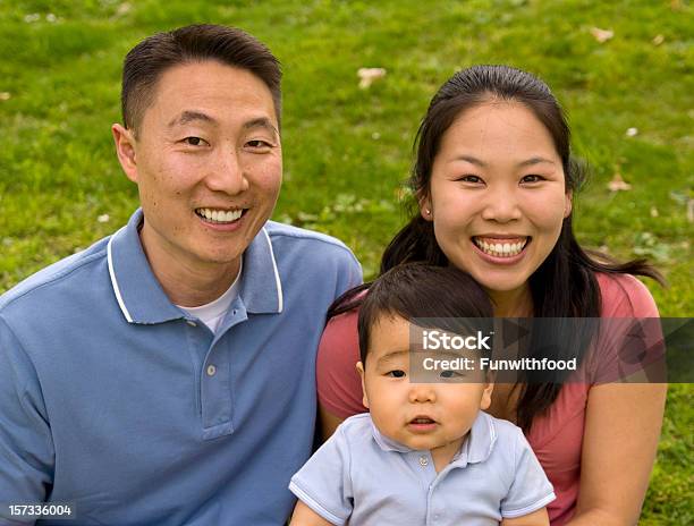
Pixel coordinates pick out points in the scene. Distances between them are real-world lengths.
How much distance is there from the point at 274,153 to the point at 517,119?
2.32ft

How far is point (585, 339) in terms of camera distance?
2.81 meters

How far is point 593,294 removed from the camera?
2820mm

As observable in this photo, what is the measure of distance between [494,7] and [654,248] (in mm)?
3475

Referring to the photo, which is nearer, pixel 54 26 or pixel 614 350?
pixel 614 350

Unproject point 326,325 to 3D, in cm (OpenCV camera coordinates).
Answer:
(-7, 20, 303)

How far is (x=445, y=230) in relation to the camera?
270 cm

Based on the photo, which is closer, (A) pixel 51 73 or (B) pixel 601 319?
(B) pixel 601 319

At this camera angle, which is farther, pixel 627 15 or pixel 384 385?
pixel 627 15

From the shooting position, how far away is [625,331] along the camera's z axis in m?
2.80

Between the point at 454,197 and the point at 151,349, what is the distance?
3.18 feet

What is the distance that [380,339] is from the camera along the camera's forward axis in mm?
2572

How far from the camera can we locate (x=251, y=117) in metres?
2.71

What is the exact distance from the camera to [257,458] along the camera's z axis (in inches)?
116

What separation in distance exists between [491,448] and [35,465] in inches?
51.2

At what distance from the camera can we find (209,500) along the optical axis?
2904 mm

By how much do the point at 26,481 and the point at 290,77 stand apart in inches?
188

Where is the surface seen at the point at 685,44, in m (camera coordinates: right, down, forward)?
(2.60, -1.68, 7.25)

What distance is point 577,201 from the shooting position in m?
5.54

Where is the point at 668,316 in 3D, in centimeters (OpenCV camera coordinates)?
(160, 27, 470)

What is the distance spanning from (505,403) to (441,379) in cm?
45
